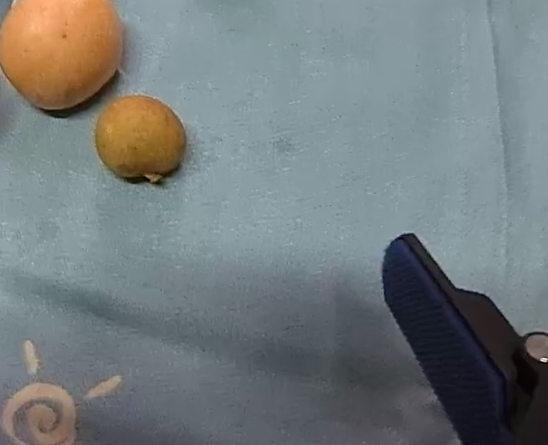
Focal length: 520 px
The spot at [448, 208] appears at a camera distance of 17.8 cm.
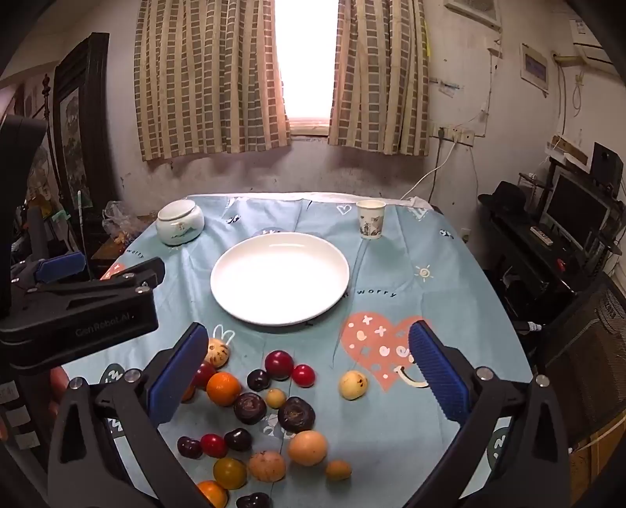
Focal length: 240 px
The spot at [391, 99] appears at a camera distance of 78.1 cm.
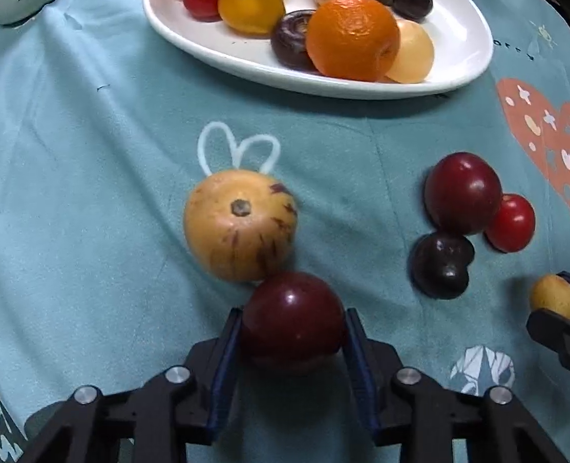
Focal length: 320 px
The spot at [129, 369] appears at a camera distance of 11.6 cm.
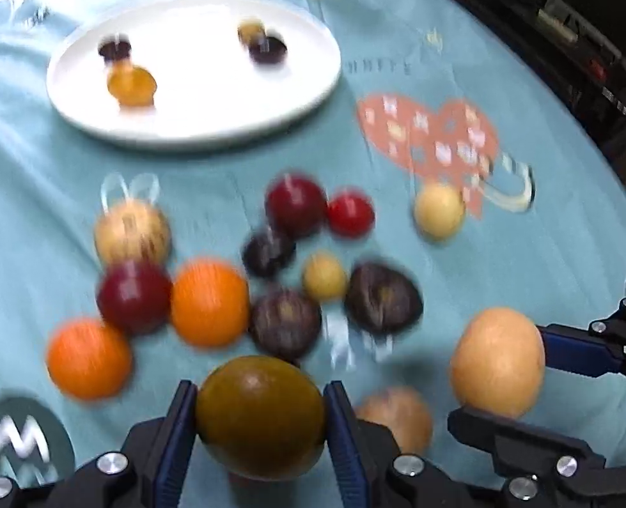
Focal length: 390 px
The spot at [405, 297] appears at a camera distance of 21.9 cm.
